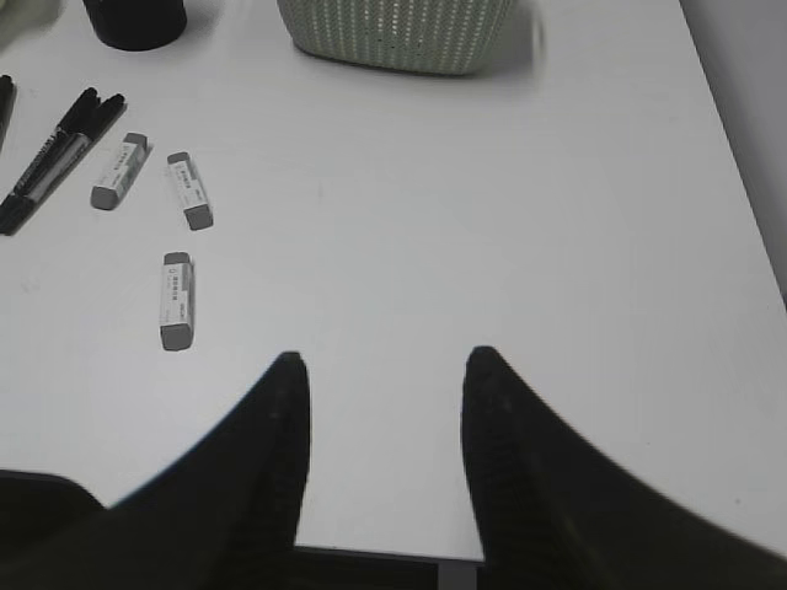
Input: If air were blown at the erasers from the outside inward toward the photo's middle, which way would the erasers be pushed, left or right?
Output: right
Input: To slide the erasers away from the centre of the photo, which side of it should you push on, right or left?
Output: right
